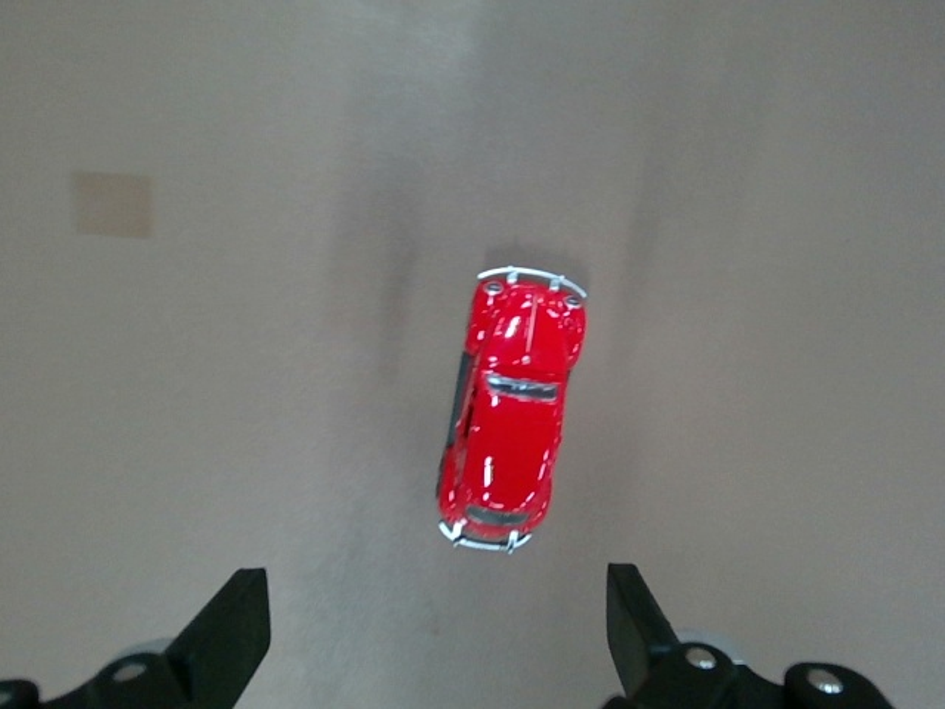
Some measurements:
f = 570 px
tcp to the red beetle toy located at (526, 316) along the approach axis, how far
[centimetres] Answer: 5.2
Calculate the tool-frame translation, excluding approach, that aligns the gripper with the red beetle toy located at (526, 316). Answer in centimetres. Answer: 2.8 to the right, then 7.4 up
